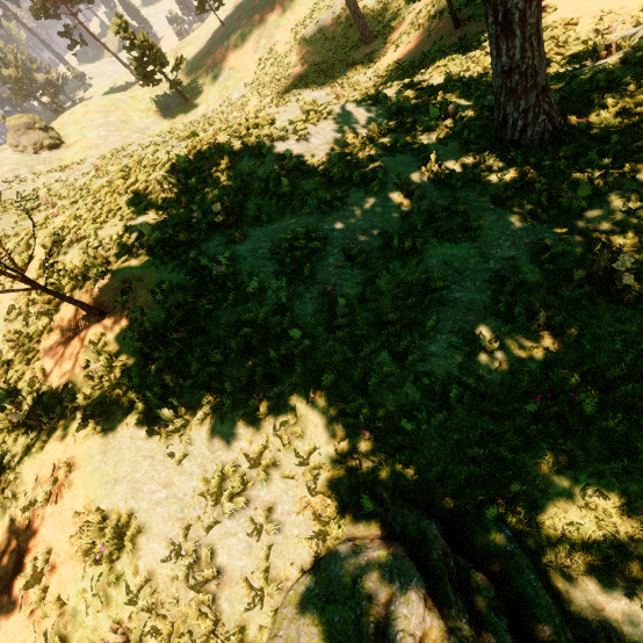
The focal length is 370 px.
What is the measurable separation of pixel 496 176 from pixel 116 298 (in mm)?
9064

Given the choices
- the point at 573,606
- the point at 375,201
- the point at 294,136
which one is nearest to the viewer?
the point at 573,606

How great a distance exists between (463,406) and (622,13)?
1390cm

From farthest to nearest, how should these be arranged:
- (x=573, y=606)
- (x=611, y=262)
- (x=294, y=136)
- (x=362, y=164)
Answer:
1. (x=294, y=136)
2. (x=362, y=164)
3. (x=611, y=262)
4. (x=573, y=606)

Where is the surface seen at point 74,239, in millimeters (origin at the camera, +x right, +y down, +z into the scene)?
(-6970, -2328, 10026)

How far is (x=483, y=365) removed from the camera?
20.2 ft

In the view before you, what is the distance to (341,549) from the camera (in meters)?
4.96

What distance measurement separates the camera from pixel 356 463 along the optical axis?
584cm

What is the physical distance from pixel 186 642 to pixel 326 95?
84.2 feet

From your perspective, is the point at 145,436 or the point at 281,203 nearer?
the point at 145,436

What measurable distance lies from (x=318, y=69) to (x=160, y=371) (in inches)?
1151

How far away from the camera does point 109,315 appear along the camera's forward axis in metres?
8.23

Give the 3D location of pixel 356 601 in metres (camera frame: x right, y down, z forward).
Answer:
(0.37, 3.07, 4.29)

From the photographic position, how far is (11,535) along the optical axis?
651cm

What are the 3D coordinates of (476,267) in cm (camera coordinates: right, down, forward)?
(288, -104, 707)

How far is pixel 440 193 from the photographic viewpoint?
27.5 ft

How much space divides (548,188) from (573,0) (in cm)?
1048

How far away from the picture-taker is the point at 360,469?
5.80m

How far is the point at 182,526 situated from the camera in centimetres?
555

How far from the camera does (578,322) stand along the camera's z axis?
6.29 m

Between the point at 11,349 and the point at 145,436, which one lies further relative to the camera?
the point at 11,349

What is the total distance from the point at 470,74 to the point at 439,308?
9.66 meters

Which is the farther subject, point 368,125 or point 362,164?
point 368,125
